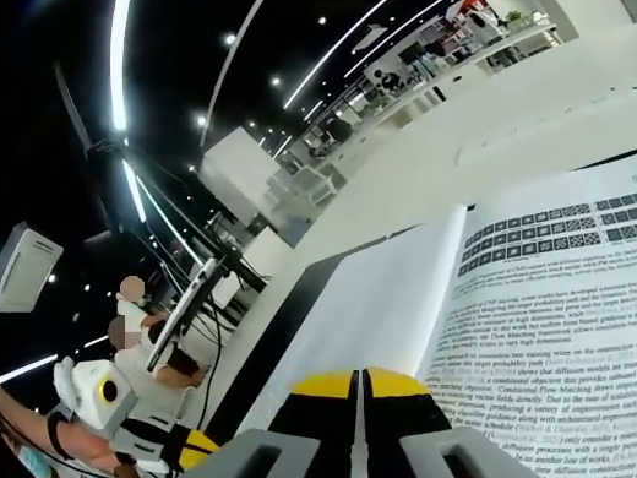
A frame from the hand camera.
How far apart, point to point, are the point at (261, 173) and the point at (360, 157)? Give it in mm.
It comes to 2412 mm.
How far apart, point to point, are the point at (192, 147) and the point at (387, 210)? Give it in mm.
It comes to 4626 mm.
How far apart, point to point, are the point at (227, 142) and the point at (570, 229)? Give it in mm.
It comes to 5066 mm.
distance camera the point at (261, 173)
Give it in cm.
444.4 cm.
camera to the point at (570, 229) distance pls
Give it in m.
Maybe 0.086 m.
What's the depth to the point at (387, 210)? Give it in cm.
34.4 cm, roughly.
